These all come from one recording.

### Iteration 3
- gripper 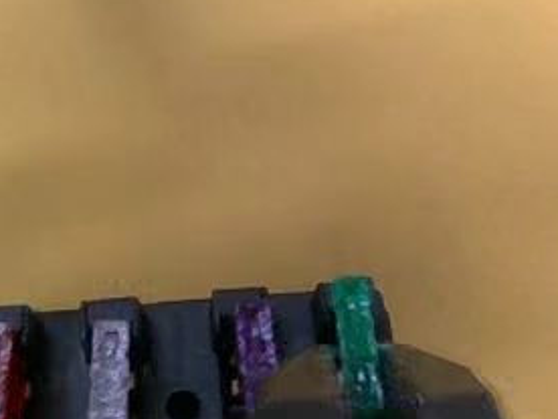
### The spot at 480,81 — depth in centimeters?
About 16.3cm.

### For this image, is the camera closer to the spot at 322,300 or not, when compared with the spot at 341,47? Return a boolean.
True

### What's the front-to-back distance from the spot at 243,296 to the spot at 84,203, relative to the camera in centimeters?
About 3.2cm.


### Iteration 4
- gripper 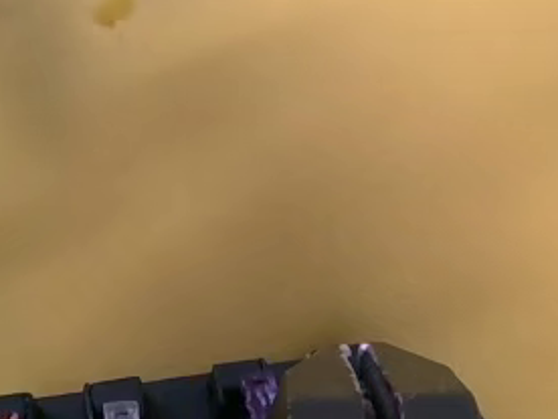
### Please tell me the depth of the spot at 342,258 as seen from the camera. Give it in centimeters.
About 13.7cm.

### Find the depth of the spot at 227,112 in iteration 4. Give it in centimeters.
About 16.3cm.

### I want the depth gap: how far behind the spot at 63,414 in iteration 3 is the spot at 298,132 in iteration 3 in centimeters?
About 5.1cm.


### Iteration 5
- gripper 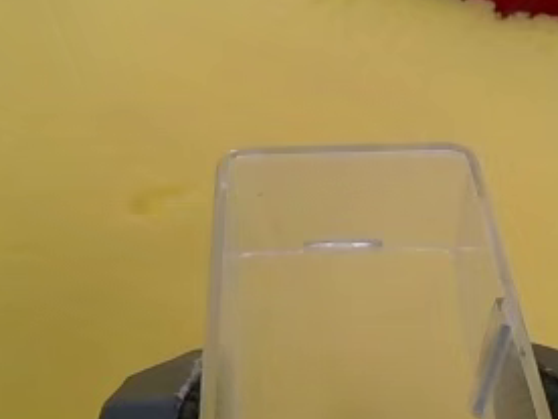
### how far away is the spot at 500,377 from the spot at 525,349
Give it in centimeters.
About 0.7cm.

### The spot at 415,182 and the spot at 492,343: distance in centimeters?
About 3.4cm.

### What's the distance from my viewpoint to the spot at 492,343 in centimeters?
About 9.2cm.


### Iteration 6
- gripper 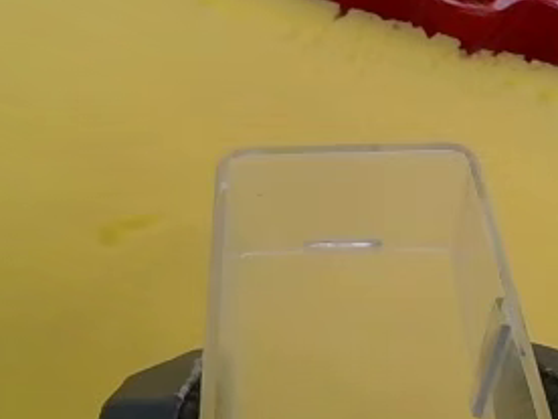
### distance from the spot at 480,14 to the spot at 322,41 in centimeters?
About 7.2cm.

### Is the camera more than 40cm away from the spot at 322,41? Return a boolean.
False

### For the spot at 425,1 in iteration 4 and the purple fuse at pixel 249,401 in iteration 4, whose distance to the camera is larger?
The spot at 425,1 in iteration 4.

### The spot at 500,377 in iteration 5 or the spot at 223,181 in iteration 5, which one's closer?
The spot at 500,377 in iteration 5.

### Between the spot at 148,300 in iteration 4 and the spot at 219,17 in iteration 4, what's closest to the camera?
The spot at 148,300 in iteration 4.

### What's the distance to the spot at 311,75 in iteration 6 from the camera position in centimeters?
About 26.8cm.

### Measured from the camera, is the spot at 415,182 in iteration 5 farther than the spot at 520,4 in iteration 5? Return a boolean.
False

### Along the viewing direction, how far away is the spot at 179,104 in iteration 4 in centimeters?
About 16.7cm.

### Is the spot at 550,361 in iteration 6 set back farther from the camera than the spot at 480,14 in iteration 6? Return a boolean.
False

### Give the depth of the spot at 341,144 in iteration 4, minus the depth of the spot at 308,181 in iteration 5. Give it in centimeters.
3.5cm.

